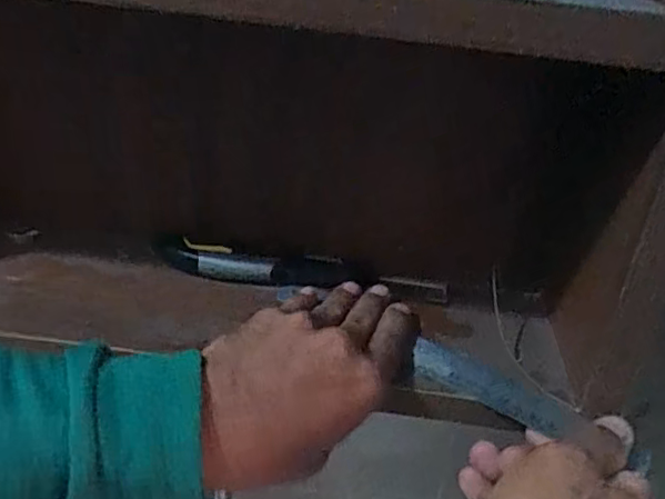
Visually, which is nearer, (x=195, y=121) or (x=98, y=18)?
(x=98, y=18)

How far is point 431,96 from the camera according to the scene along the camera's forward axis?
0.351m

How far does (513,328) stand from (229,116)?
22.5 cm

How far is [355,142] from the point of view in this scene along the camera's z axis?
0.391 m

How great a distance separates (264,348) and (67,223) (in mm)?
218

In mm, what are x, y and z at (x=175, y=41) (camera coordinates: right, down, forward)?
(-74, -98, 304)

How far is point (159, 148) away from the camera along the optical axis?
401 mm

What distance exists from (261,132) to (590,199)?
0.214 metres

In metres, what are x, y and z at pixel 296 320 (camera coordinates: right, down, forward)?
(-0.018, 0.037, 0.335)

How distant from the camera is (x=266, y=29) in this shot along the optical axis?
0.287m

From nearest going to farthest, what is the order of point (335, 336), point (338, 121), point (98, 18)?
point (98, 18) → point (335, 336) → point (338, 121)

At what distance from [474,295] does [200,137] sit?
213mm

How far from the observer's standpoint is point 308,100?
356 millimetres

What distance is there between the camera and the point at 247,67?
32.4 cm

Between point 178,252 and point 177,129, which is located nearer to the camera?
point 177,129

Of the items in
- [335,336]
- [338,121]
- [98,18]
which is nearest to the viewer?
[98,18]

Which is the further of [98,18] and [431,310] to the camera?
[431,310]

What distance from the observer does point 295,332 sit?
32.6 cm

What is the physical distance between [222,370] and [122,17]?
167mm

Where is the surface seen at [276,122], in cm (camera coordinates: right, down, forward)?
(-3.2, -7.4, 37.6)

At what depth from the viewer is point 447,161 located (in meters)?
0.401

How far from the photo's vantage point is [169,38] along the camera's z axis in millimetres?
302

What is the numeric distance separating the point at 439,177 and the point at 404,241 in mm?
69
